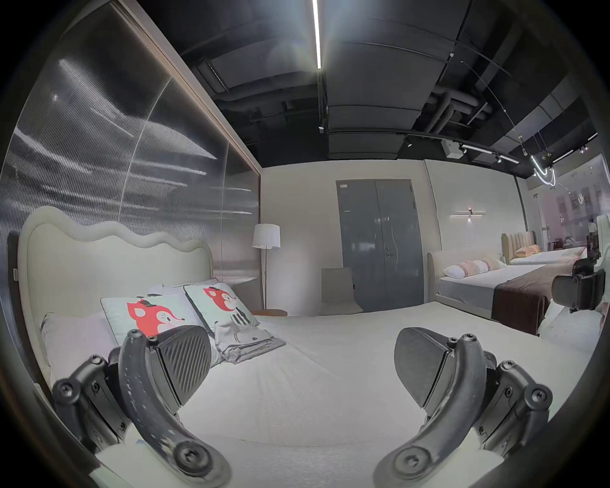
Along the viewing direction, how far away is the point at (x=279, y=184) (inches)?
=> 123.5 inches.
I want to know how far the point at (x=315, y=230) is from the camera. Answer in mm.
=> 2964 millimeters.
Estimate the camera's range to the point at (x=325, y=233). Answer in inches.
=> 115.9 inches.
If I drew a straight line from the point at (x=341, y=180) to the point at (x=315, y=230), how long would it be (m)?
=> 1.011 meters.
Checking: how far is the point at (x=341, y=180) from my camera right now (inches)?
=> 118.6 inches.
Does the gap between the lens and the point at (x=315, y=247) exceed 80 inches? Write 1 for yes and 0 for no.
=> 1
